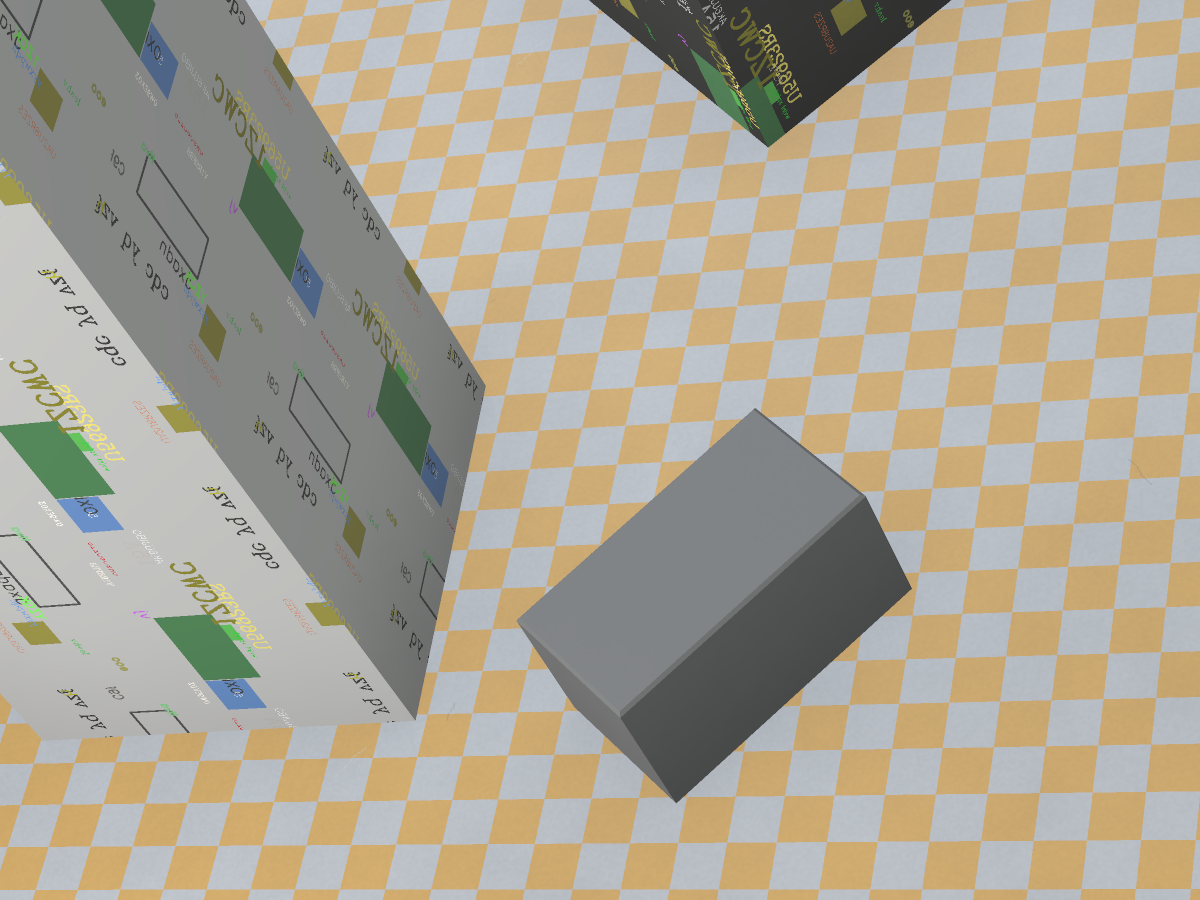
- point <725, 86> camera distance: 61.7 centimeters
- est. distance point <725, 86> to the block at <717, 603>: 12.6 centimeters
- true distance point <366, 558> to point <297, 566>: 2.4 centimeters
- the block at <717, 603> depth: 52.9 centimeters
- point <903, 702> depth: 54.1 centimeters
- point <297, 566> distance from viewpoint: 53.6 centimeters
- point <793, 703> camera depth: 54.8 centimeters
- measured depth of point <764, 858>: 53.3 centimeters
